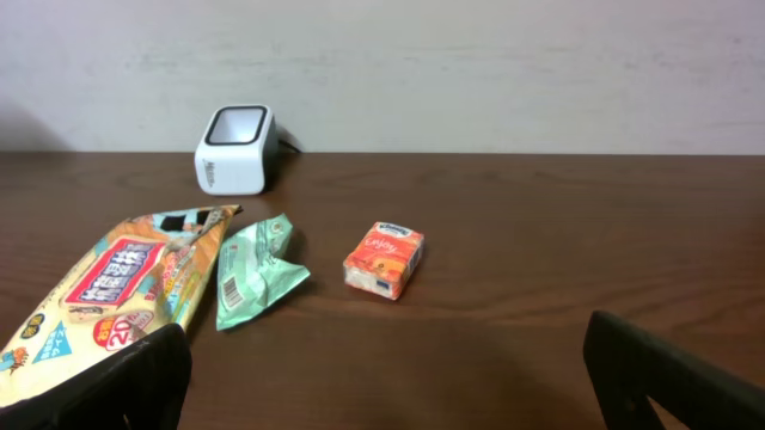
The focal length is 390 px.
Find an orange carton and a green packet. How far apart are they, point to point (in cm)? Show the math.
Orange carton: at (380, 263), depth ≈ 33.0 cm
Green packet: at (258, 276), depth ≈ 31.1 cm
Difference across the image ≈ 9.8 cm
Depth difference = 33.0 - 31.1 = 1.9 cm
Total distance = √(difference across the image² + depth difference²) = √(9.8² + 1.9²) = 10.0 cm
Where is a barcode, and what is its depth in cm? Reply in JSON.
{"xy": [232, 298], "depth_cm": 30.9}
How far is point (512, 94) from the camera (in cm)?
55.0
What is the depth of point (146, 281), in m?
0.31
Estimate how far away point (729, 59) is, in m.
0.50
